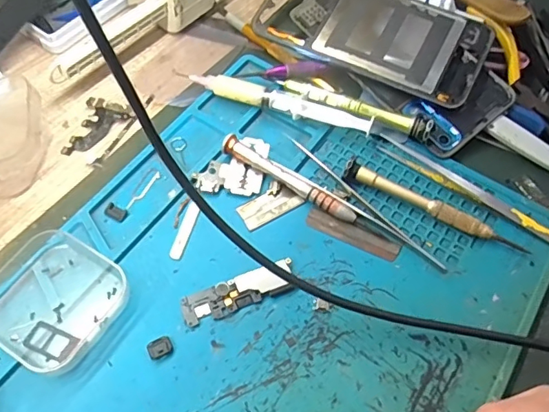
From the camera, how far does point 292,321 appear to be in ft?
0.870

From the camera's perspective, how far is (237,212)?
0.979 feet

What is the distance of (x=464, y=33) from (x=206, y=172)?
0.205 metres

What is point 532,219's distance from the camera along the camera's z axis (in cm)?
29.8

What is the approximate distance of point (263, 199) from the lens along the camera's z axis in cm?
30.3

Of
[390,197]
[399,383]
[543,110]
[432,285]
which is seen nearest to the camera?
[399,383]

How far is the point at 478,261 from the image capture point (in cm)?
28.5

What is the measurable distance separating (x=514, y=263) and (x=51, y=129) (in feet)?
1.005

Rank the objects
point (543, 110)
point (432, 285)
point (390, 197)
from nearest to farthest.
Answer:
point (432, 285) < point (390, 197) < point (543, 110)

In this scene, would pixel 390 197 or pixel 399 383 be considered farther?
pixel 390 197

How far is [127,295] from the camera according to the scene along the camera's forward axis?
26.7cm

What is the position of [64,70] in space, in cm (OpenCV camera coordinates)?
(-13.8, -8.9, 32.4)

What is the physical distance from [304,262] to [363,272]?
0.034 meters

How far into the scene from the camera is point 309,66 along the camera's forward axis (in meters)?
0.347

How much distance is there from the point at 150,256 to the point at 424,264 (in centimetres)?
15.8

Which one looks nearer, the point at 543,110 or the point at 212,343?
the point at 212,343

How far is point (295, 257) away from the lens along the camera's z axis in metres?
0.285

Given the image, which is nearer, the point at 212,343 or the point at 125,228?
the point at 212,343

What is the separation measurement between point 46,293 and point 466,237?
0.240 m

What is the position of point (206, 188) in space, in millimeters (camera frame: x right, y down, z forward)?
(-42, -11, 303)

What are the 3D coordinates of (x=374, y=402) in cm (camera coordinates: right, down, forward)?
(5.0, 9.8, 24.5)

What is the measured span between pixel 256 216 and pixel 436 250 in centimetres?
10.9

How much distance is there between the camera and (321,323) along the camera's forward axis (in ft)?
0.869
